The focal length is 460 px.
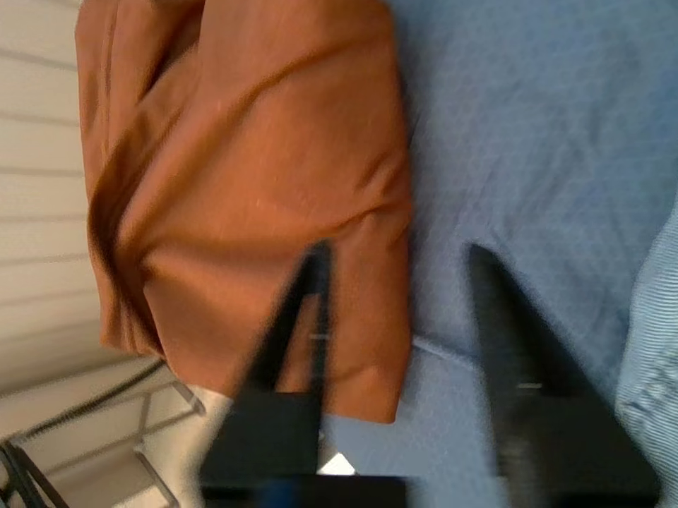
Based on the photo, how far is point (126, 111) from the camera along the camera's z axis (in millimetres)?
305

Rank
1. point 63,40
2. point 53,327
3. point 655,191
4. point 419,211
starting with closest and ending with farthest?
1. point 655,191
2. point 419,211
3. point 63,40
4. point 53,327

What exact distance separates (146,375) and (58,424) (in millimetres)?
255

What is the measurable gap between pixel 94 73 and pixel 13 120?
0.688 m

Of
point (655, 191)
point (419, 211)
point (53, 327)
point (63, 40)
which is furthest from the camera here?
point (53, 327)

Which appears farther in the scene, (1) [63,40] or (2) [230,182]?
(1) [63,40]

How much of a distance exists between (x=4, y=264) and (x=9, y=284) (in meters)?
0.063

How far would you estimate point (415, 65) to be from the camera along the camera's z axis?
0.798ft

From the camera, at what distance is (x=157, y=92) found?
302 millimetres

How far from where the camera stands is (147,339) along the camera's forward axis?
12.93 inches

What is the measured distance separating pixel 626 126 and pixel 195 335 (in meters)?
0.263

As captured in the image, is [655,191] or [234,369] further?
[234,369]

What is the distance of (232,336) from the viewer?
28.3cm

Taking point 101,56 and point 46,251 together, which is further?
point 46,251

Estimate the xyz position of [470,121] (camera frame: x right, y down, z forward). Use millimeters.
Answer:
(67, -68, 229)

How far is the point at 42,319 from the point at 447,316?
1.214 meters

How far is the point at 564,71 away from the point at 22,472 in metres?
0.606

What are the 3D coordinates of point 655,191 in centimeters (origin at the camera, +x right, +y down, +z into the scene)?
(12.9, -2.5, 17.7)

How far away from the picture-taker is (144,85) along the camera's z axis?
0.299 metres

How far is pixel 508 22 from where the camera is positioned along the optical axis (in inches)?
8.38

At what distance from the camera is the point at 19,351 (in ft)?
3.838

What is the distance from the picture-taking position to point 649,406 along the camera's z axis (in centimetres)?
14.6

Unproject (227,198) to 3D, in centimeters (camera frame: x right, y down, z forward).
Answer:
(-6.9, -3.4, 28.4)
